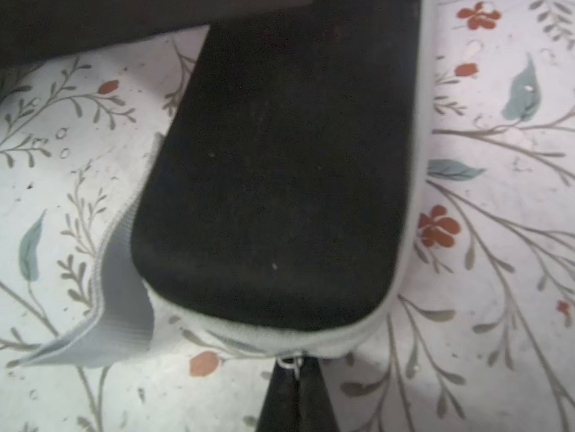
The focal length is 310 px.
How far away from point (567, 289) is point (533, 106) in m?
0.065

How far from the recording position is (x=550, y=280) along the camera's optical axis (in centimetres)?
9.8

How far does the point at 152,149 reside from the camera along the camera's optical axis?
0.457ft

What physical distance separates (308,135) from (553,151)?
0.095m

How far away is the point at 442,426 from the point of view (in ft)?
0.302

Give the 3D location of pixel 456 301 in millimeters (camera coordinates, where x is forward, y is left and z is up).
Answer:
(101, -56, -26)

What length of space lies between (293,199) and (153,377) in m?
0.079

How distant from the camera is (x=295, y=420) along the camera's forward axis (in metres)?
0.075

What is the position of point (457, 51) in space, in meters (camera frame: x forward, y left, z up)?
(0.128, -0.075, 0.067)

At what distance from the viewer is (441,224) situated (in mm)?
108

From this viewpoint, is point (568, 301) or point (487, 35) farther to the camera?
point (487, 35)

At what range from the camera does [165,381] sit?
0.109 meters

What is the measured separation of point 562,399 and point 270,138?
0.362 ft

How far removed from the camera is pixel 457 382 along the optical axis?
0.310 feet

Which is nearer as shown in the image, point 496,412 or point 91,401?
point 496,412

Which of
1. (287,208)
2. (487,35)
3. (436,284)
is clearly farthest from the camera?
(487,35)

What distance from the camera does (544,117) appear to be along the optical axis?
0.372 ft

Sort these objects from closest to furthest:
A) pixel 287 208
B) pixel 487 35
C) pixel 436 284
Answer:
pixel 287 208 < pixel 436 284 < pixel 487 35

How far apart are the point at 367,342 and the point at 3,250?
15.5cm

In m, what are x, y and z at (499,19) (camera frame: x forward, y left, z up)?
(0.129, -0.095, 0.082)

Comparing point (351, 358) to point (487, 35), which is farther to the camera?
point (487, 35)

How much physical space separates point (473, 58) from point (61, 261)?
0.191 meters

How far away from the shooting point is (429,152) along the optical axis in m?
0.116
